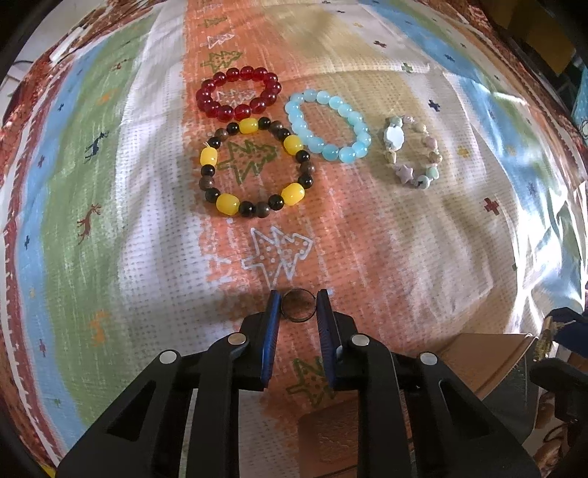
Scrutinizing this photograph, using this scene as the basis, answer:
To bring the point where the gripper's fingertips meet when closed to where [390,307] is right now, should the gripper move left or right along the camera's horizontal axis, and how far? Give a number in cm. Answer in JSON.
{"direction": "right", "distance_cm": 5.8}

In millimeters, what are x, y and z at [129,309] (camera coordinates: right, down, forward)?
(-108, 42, 111)

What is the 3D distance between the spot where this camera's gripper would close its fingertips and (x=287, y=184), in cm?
7.3

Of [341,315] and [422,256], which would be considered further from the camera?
[422,256]

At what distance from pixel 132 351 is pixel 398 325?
0.172m

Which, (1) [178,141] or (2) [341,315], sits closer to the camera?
(2) [341,315]

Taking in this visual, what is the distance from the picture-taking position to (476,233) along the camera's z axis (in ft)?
0.467

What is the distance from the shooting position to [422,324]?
12.6 cm

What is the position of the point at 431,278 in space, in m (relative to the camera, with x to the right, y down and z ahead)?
(0.091, 0.024, 0.134)

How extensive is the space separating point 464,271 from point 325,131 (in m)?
0.148

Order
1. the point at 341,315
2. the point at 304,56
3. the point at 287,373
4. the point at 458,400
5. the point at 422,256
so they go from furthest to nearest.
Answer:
1. the point at 304,56
2. the point at 422,256
3. the point at 287,373
4. the point at 341,315
5. the point at 458,400

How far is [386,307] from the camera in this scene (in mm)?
128

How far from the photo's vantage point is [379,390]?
5.3 cm

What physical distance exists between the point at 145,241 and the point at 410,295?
0.176 meters

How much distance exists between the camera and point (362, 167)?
0.147m

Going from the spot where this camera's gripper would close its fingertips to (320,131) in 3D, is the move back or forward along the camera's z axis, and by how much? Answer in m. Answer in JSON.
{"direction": "forward", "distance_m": 0.020}

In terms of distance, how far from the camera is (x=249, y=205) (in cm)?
13.0

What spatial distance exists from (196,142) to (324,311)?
0.143 meters

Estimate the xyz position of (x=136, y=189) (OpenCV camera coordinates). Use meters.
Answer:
(-0.117, -0.039, 0.130)

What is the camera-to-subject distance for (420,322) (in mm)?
126

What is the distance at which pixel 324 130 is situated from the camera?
5.94 inches

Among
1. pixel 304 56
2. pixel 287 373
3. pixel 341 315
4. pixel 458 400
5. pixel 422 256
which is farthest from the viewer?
pixel 304 56

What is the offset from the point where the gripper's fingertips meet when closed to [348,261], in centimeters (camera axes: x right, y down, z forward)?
(3.1, -2.4, 0.3)

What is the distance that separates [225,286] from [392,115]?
18.6 cm

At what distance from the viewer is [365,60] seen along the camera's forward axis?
0.564 feet
